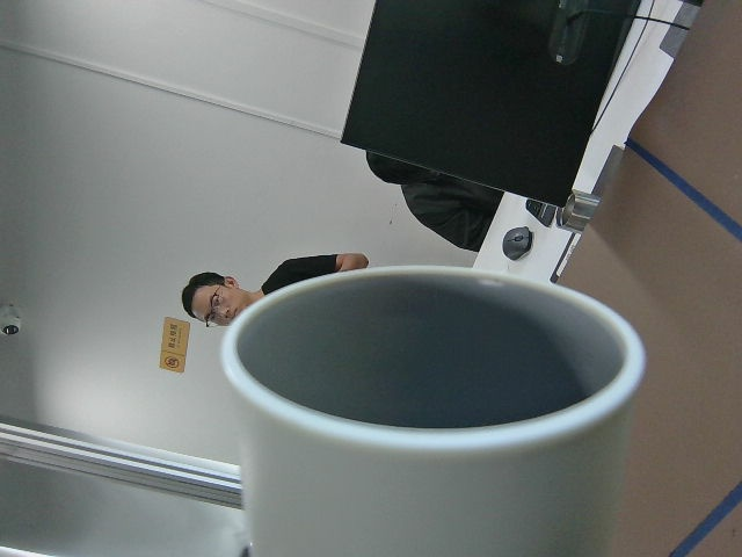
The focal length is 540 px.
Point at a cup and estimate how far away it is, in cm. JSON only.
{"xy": [431, 411], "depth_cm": 15.0}
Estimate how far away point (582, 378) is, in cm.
12.9
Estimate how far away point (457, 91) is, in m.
0.682
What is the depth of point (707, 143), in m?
0.522
